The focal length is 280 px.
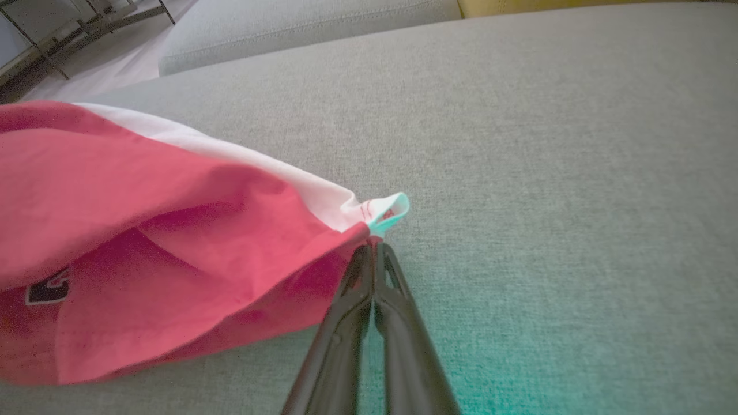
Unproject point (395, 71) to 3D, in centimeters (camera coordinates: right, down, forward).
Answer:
(2.0, -12.4, 21.7)

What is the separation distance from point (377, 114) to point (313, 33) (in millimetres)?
366

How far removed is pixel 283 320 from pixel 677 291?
0.506ft

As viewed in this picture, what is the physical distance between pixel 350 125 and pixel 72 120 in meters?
0.159

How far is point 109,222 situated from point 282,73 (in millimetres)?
203

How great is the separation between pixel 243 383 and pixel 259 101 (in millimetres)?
202

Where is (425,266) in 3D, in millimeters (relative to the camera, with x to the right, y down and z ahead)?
(25, 16, 125)

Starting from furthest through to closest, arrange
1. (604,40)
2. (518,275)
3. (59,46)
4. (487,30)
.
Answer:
(59,46), (487,30), (604,40), (518,275)

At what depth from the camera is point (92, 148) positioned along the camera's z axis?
0.129m

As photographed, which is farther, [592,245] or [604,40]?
[604,40]

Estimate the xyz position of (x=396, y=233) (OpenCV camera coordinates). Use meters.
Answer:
(0.013, 0.001, 0.136)

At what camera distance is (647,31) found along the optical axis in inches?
8.22

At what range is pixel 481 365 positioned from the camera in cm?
10.4

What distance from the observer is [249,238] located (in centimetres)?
12.2

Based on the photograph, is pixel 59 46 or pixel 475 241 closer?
pixel 475 241

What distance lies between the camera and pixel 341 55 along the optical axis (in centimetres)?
25.7

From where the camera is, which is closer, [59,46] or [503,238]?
[503,238]

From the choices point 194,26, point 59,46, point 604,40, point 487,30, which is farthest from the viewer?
point 59,46

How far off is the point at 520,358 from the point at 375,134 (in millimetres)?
140

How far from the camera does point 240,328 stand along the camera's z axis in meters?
0.114

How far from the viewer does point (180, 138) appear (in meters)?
0.150

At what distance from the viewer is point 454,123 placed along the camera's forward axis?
6.71 inches

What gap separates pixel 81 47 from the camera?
74.22 inches
